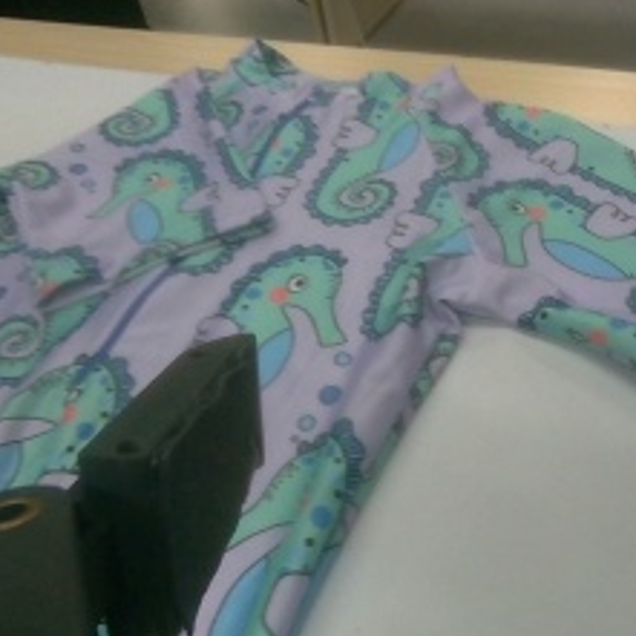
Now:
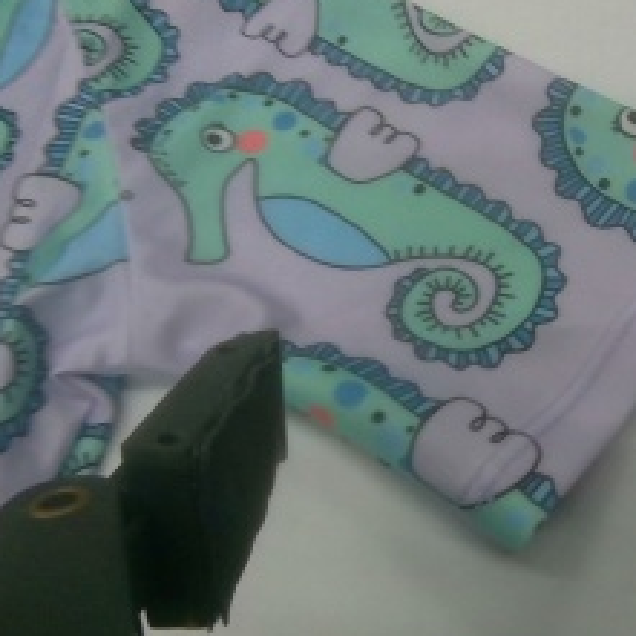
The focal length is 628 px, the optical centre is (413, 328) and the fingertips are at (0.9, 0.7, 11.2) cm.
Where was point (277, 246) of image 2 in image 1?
[556, 263]
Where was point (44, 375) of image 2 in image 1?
[427, 302]
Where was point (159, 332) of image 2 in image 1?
[496, 290]
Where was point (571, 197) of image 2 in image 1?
out of view
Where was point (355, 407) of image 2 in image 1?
[623, 329]
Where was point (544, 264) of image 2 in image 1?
out of view
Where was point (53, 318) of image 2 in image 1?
[433, 274]
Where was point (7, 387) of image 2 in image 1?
[389, 313]
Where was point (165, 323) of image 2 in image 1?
[499, 286]
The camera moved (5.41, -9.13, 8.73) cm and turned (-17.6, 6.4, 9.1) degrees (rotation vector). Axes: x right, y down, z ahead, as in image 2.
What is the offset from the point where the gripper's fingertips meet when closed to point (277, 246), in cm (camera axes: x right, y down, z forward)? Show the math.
In image 1: (556, 263)
Lens distortion: small
Without the rotation = (556, 263) rotated by (17.6, -6.4, -9.1) degrees = (464, 40)
Parallax in y = 40 - 246 = -206 px
Pixels from centre = 40 - 328 = -288 px
Depth = (focal length · move down - pixels from centre · move ahead) / parallax = (628 · (-9.13) - (-288) · 8.73) / (-206) = (-5733.64 - (-2514.24)) / (-206) = -3219.4 / (-206) = 15.6 cm
Right of the camera = (x - centre x) · depth / focal length = (277 - 413) · 15.6 / 628 = -3.4 cm
Down from the camera = (y - centre y) · depth / focal length = (246 - 328) · 15.6 / 628 = -2.0 cm
From the fingertips = (right, down, depth) - fingertips = (-3.4, -2.0, 15.6) - (0.9, 0.7, 11.2) = (-4.3, -2.7, 4.4) cm
Would closing now pinch that exact spot? no
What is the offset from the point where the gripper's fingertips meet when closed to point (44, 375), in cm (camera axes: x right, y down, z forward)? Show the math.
In image 1: (427, 302)
Lens distortion: small
Without the rotation = (427, 302) rotated by (17.6, -6.4, -9.1) degrees = (334, 104)
Parallax in x = 334 - 44 = 290 px
Pixels from centre = 334 - 413 = -79 px
Depth = (focal length · move right - pixels from centre · move ahead) / parallax = (628 · 5.41 - (-79) · 8.73) / 290 = (3397.48 - (-689.67)) / 290 = 4087.15 / 290 = 14.1 cm
Right of the camera = (x - centre x) · depth / focal length = (44 - 413) · 14.1 / 628 = -8.3 cm
Down from the camera = (y - centre y) · depth / focal length = (375 - 328) · 14.1 / 628 = 1.1 cm
From the fingertips = (right, down, depth) - fingertips = (-8.3, 1.1, 14.1) - (0.9, 0.7, 11.2) = (-9.2, 0.4, 2.9) cm
Would closing now pinch that exact spot? no
